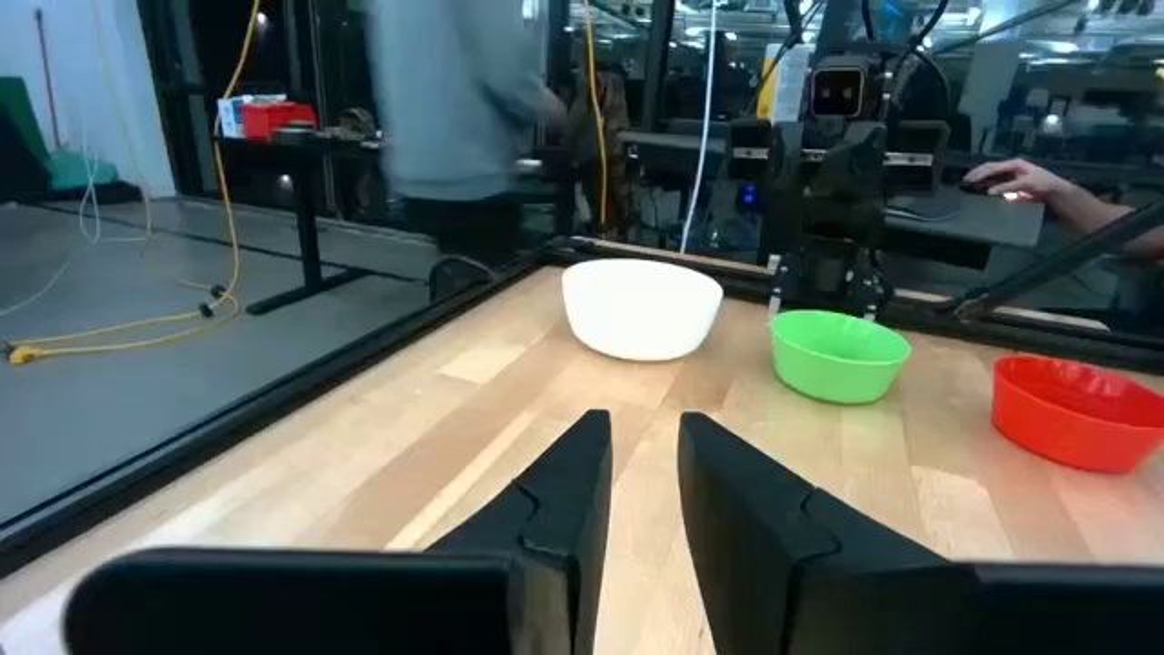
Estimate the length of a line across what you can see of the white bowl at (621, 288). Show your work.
True size ≈ 13.8 cm
Opposite edges: (565, 302), (713, 318)
Apparent size = sqrt((713 - 565)^2 + (318 - 302)^2) = 149 px
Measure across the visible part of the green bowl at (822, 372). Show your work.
True size ≈ 10.3 cm
Opposite edges: (773, 345), (899, 370)
Apparent size = sqrt((899 - 773)^2 + (370 - 345)^2) = 128 px
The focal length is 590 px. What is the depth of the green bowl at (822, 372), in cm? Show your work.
Distance = focal length * true size / apparent size = 590 * 10.3 / 128 = 47.5 cm
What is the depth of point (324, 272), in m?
3.36
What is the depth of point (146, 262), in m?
3.30
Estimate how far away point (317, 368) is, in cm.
45.7
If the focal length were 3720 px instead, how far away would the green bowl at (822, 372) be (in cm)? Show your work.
Distance = focal length * true size / apparent size = 3720 * 10.3 / 128 = 299.3 cm
